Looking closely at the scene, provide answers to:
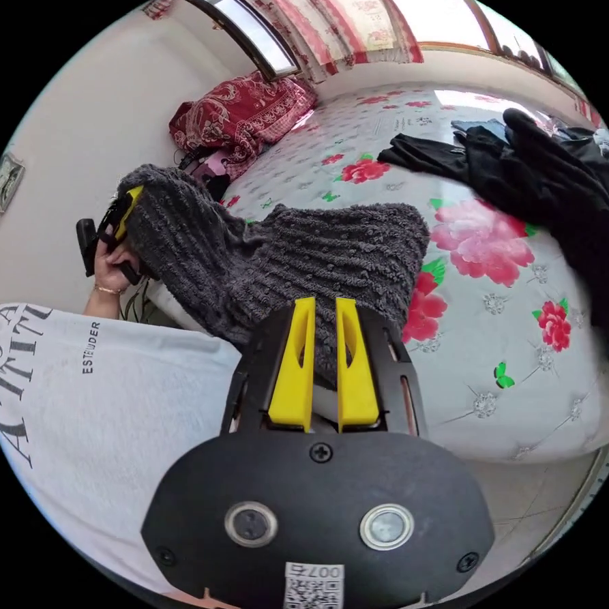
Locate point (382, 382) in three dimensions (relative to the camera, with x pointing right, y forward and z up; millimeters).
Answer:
(29, 66, -30)

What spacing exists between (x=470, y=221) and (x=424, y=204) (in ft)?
0.369

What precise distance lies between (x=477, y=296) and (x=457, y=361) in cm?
11.4

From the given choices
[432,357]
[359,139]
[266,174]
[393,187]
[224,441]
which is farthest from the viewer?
[266,174]

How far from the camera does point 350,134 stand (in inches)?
27.25

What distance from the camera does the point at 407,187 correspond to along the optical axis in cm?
39.9

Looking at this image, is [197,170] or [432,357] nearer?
[432,357]

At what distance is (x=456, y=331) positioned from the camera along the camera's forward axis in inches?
9.47

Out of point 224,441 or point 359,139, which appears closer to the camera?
point 224,441

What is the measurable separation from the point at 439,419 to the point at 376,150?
0.791m

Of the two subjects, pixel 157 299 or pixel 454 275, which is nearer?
pixel 454 275

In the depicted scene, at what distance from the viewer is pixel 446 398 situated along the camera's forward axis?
212 millimetres

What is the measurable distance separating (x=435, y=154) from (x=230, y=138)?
3.927 feet

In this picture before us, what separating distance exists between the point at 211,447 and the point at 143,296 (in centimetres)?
163.3

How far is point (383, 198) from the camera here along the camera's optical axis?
1.365 feet

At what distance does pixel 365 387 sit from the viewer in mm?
66

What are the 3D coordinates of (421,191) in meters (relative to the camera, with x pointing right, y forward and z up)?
(0.287, 0.373, 0.279)

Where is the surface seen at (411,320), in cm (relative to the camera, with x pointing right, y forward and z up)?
(17.4, 28.4, -2.7)

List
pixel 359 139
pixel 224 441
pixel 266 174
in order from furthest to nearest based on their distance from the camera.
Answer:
pixel 266 174 → pixel 359 139 → pixel 224 441

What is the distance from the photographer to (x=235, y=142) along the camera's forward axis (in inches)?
37.43

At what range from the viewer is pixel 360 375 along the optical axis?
7.1cm

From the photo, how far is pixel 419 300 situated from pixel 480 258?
0.502 feet

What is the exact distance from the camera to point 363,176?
492 mm
